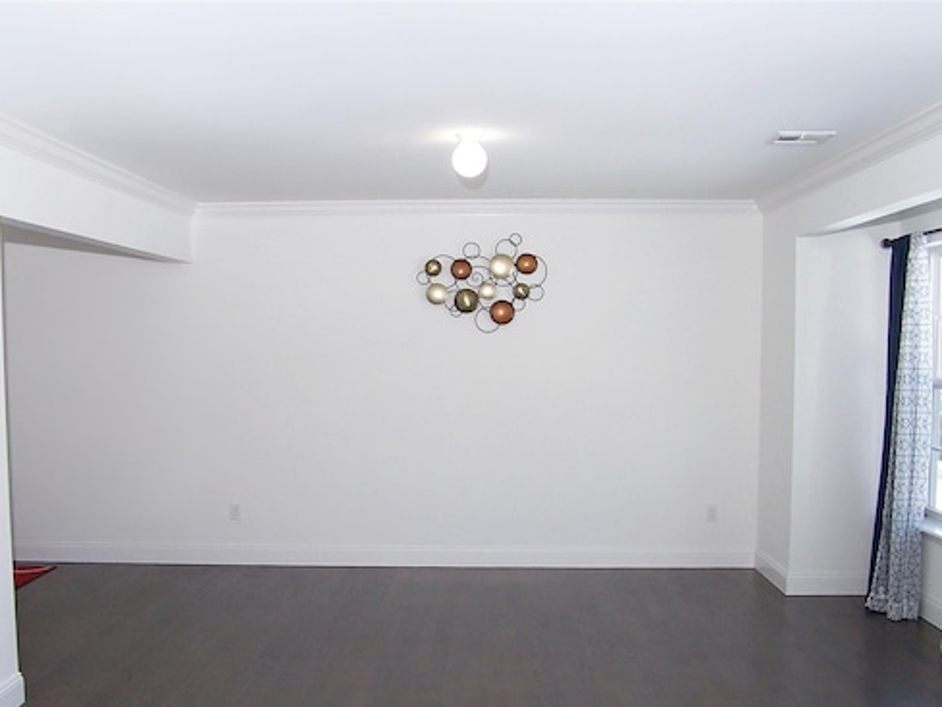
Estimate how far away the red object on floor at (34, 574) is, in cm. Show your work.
Opposite edges: (15, 588), (54, 566)
True size ≈ 29.7 cm
Apparent size = √((54 - 15)² + (588 - 566)²) = 45 px
Focal length ≈ 910 px
Depth = focal length · true size / apparent size = 910 · 29.7 / 45 = 600.6 cm
